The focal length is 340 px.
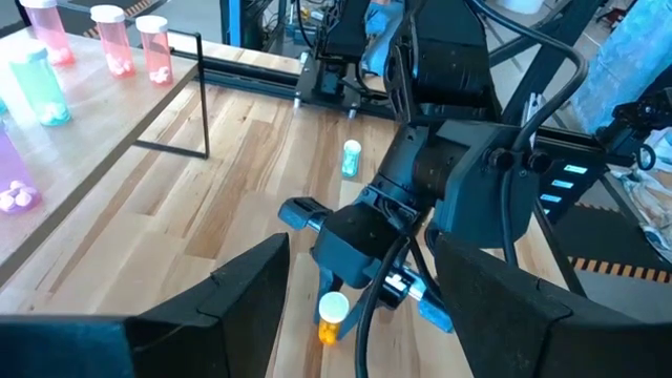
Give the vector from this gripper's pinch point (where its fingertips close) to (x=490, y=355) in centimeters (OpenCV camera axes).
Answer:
(2.5, 1.8, -3.2)

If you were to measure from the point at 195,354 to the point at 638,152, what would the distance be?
0.896 metres

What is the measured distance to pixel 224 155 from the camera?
51.1cm

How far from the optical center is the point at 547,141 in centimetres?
67.7

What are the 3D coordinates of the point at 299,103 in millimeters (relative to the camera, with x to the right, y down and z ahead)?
(-73, -168, 645)

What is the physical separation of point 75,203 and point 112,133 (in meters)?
0.073

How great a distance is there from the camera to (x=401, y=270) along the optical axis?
0.849 feet

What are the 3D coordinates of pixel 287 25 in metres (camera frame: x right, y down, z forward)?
(-0.399, -1.298, 2.644)

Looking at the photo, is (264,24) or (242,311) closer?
(242,311)

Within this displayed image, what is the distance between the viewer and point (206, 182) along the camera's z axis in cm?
46.7

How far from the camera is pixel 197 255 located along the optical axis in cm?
38.3

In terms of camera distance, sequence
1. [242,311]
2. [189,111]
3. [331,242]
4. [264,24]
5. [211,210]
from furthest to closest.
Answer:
[264,24] → [189,111] → [211,210] → [331,242] → [242,311]

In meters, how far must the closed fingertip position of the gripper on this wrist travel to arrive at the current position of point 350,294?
0.287

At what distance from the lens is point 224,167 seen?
49.4 centimetres

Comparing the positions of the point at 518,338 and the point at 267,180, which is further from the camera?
the point at 267,180

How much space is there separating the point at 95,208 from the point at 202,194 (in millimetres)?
121

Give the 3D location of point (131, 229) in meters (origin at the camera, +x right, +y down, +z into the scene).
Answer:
(-0.240, 0.044, 0.392)

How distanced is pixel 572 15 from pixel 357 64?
0.346 m

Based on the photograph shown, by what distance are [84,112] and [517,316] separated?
0.358 m

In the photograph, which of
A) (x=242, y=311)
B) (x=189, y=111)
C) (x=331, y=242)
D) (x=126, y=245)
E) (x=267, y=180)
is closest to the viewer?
(x=242, y=311)

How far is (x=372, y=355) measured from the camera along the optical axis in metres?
0.339

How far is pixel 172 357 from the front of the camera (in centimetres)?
4.2

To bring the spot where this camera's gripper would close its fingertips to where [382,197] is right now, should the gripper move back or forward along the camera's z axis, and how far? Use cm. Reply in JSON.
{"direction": "forward", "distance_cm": 15.5}

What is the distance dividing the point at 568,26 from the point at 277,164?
0.502 meters

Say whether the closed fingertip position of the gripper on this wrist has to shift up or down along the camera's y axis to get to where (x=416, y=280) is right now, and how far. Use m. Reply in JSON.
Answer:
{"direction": "down", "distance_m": 0.051}

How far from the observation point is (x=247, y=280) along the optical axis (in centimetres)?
7.1

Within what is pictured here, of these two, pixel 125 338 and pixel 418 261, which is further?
pixel 418 261
